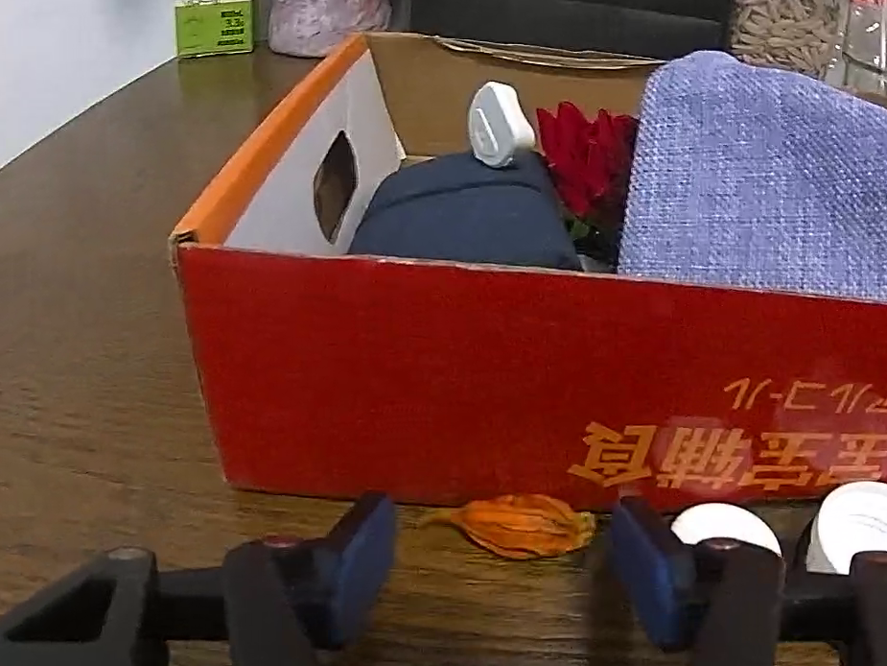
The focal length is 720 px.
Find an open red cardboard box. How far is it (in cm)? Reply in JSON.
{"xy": [513, 385], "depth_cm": 14.7}
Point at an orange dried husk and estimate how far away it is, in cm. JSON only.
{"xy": [513, 526], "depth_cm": 16.4}
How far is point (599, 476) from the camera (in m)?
0.164
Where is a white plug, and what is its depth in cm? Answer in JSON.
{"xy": [499, 126], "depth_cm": 22.7}
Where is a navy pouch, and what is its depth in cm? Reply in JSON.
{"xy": [465, 222], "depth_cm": 20.4}
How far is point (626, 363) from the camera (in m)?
0.143
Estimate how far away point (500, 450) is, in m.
0.159
